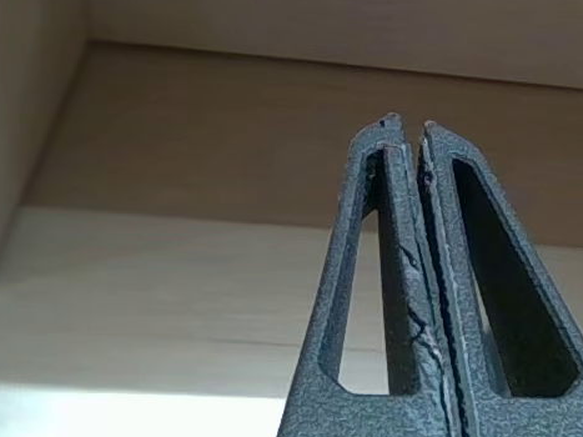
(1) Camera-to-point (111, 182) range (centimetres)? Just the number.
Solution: 108.6
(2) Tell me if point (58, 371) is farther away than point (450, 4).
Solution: no
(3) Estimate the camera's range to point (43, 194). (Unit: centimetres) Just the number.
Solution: 106.0
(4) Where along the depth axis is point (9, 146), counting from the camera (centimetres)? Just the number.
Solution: 97.1
